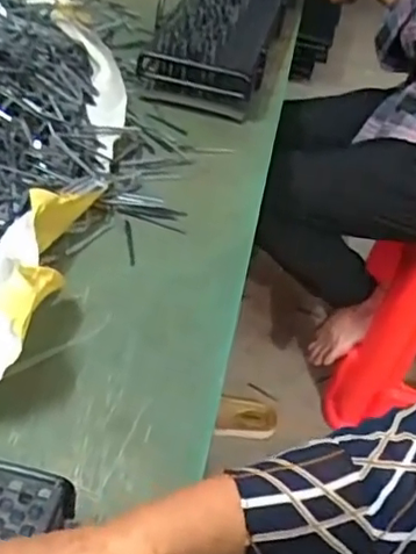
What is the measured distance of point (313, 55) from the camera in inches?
91.34

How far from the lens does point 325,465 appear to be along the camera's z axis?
0.33 metres

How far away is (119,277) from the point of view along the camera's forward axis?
2.089ft

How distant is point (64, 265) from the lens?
2.094ft

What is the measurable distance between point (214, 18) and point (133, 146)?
27.3 cm

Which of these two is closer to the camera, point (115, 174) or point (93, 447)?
point (93, 447)

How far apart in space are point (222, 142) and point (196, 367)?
37.5 centimetres

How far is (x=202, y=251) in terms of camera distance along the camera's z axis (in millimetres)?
689

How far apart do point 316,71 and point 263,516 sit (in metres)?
2.33

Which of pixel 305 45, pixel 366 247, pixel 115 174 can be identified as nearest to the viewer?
pixel 115 174

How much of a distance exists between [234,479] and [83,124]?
57.9cm

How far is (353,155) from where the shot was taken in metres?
0.96

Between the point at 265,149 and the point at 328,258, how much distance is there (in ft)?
1.11

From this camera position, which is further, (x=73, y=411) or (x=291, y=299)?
(x=291, y=299)

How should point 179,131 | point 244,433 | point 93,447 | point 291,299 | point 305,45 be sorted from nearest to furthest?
point 93,447, point 179,131, point 244,433, point 291,299, point 305,45

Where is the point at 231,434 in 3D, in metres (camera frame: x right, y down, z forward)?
(0.044, 0.290, 1.237)

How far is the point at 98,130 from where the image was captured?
2.613ft

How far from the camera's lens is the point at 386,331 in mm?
1148

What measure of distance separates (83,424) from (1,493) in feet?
0.43

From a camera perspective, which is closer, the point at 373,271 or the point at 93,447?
the point at 93,447

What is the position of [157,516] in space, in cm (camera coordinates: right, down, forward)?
(-2.2, 10.5, 29.8)

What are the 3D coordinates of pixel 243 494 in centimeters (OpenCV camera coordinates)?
(1.6, 10.0, 31.2)

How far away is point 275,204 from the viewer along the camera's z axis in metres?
1.02
